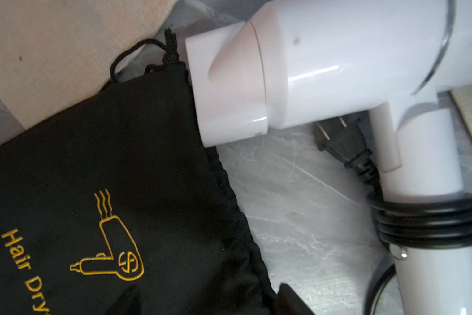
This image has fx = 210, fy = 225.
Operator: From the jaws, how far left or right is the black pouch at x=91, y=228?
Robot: From here, 0.096 m left.
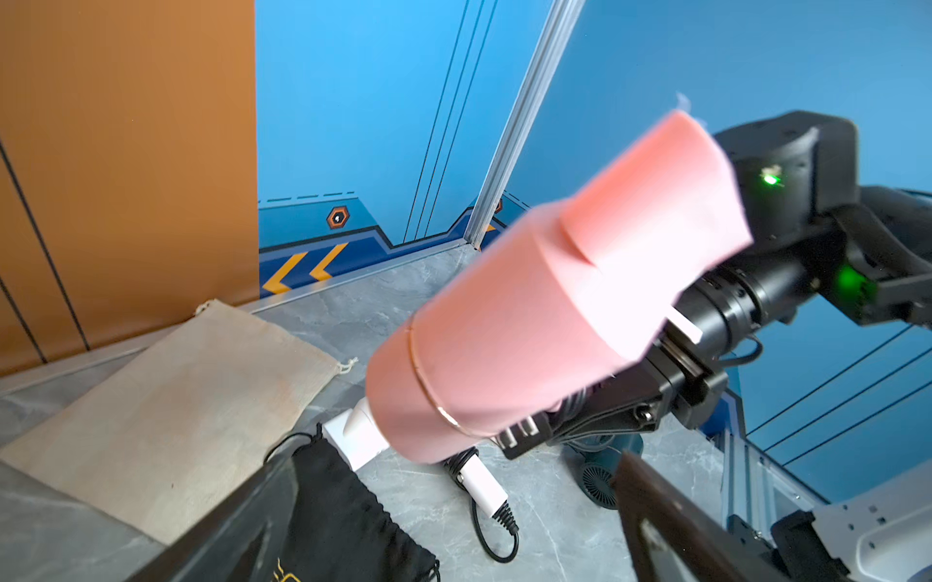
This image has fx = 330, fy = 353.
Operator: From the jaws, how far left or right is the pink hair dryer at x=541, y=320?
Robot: From here, 0.027 m right.
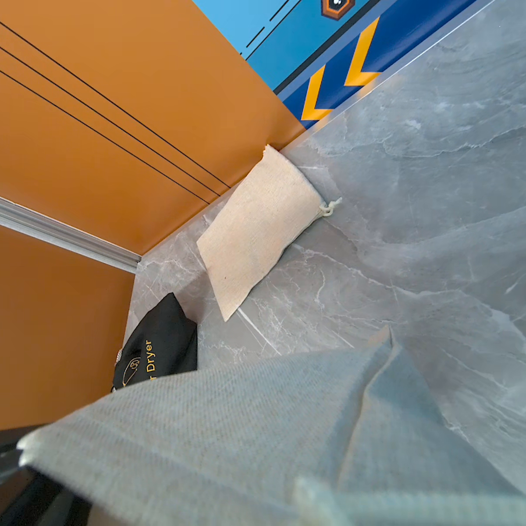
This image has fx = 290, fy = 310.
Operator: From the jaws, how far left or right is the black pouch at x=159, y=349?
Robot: From here, 0.137 m left.
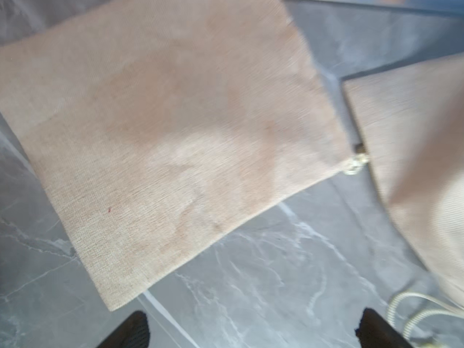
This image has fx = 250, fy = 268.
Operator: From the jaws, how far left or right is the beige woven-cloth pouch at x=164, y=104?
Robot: From here, 0.077 m left.
